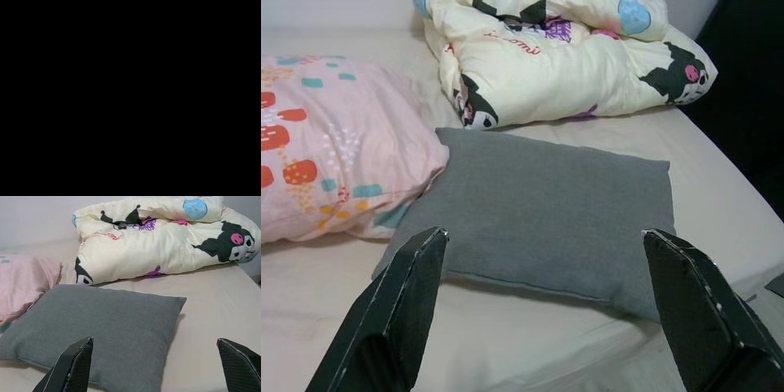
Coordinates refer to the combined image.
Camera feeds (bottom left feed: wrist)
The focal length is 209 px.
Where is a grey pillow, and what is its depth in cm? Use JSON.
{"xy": [103, 330], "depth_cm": 43.9}
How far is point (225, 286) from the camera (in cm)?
70.1
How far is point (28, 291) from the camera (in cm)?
55.3
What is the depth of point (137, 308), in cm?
47.1
